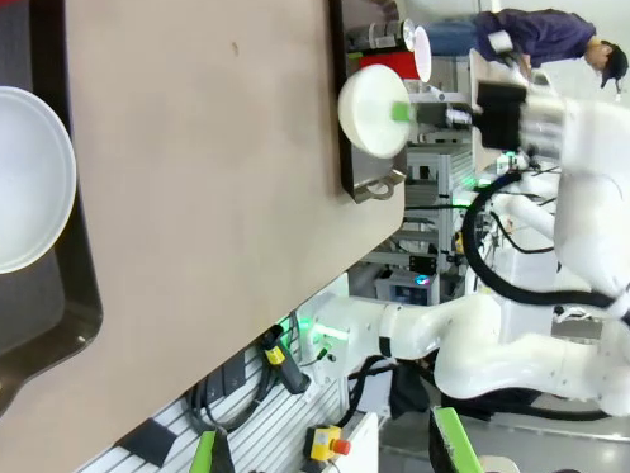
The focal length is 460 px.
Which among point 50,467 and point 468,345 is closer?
point 50,467

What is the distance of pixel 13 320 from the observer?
28.2 centimetres

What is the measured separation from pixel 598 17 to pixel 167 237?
4467 mm

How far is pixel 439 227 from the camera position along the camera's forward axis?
280.6 cm

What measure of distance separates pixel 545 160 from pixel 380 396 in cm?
209.4

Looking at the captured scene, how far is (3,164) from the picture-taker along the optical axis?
266 mm

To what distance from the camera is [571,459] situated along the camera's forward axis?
10.451 ft

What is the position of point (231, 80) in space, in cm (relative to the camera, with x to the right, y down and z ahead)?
(-9.2, -17.5, 48.8)

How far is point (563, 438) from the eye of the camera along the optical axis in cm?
343.1

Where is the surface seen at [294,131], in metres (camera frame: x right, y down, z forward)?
(-0.027, -0.144, 0.617)

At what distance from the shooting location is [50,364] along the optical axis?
11.40 inches

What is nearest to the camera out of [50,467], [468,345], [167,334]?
[50,467]

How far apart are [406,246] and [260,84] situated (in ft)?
8.488

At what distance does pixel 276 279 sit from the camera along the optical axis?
0.610m

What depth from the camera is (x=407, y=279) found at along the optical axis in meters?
3.033

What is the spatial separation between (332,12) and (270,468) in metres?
0.901

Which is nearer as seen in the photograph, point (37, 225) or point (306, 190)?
point (37, 225)

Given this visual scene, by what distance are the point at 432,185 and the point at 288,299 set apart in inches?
92.84

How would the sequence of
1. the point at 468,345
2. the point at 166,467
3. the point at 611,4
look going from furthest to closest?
the point at 611,4, the point at 468,345, the point at 166,467

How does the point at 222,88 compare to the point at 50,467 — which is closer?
the point at 50,467

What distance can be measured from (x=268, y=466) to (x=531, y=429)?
11.853 ft

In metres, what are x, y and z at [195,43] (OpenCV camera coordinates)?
(-0.120, -0.198, 0.431)

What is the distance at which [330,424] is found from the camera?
1.180 meters
